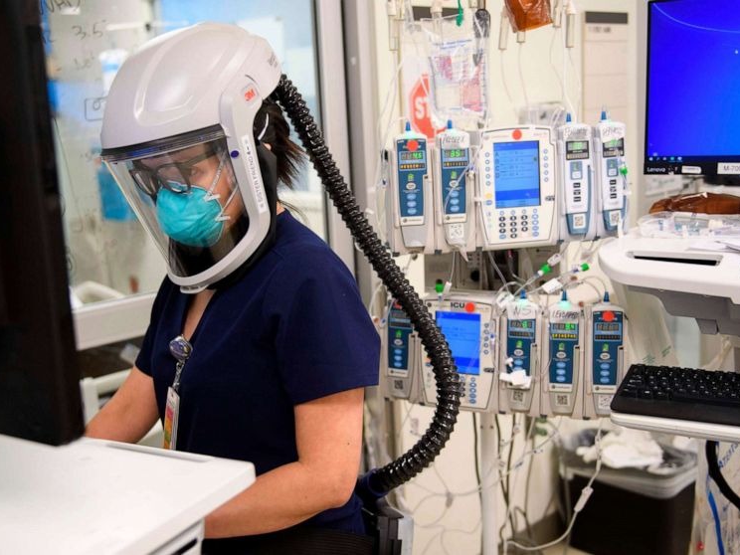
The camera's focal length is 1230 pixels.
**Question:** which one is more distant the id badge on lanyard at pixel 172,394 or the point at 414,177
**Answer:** the point at 414,177

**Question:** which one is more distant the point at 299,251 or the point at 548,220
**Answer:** the point at 548,220

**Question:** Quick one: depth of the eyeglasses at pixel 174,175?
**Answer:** 187 cm

